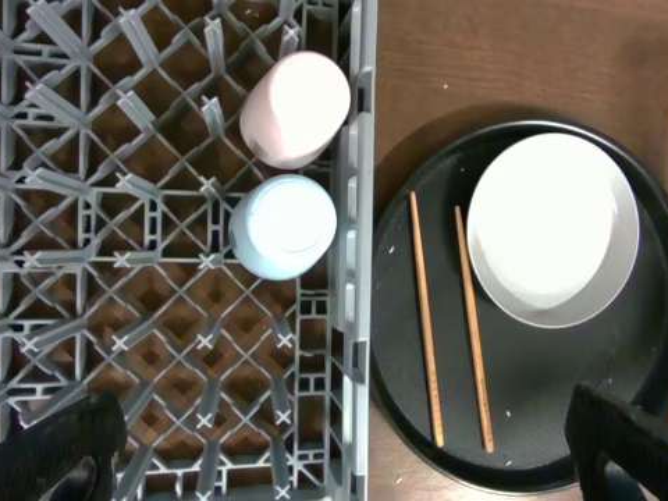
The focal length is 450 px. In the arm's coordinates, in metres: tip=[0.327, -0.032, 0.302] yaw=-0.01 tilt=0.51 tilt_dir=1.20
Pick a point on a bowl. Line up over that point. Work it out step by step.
Bowl: pixel (553, 210)
Spot straight below the gripper: (278, 296)
Gap right in the picture: about 0.270 m
Gap up in the picture: about 0.084 m
Picture right, in the arm's axes = (cos(yaw), sin(yaw)) = (cos(-0.01), sin(-0.01)) = (1.000, -0.010)
Picture up, in the arm's axes = (-sin(yaw), cos(yaw)) = (0.010, 1.000)
Move = gap right * picture right + gap up * picture up = 0.270 * (1.000, -0.010) + 0.084 * (0.010, 1.000) = (0.271, 0.081) m
New position = tip + move = (0.327, -0.032) + (0.271, 0.081) = (0.598, 0.049) m
Length of the move = sqrt(0.271^2 + 0.081^2) = 0.283 m
Lined up before the move (within 0.02 m)? 0.283 >= 0.02, so no
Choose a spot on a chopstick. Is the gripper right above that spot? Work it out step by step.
Chopstick: pixel (414, 206)
Spot straight below the gripper: (278, 296)
Gap right in the picture: about 0.123 m
Gap up in the picture: about 0.082 m
Picture right, in the arm's axes = (cos(yaw), sin(yaw)) = (cos(-0.01), sin(-0.01)) = (1.000, -0.010)
Picture up, in the arm's axes = (-sin(yaw), cos(yaw)) = (0.010, 1.000)
Move = gap right * picture right + gap up * picture up = 0.123 * (1.000, -0.010) + 0.082 * (0.010, 1.000) = (0.124, 0.081) m
New position = tip + move = (0.327, -0.032) + (0.124, 0.081) = (0.451, 0.049) m
Length of the move = sqrt(0.124^2 + 0.081^2) = 0.148 m
Lined up (within 0.02 m)? 0.148 >= 0.02, so no
